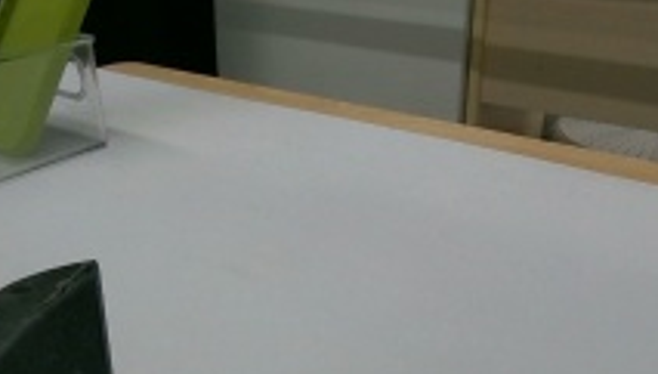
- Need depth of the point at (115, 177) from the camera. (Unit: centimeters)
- 43.0 cm
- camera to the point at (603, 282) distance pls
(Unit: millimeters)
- 302 mm
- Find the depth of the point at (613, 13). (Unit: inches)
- 53.8 in
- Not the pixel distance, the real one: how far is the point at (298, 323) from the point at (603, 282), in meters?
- 0.142 m
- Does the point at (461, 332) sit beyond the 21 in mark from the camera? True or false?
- false
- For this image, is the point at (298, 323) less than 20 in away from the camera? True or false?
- true
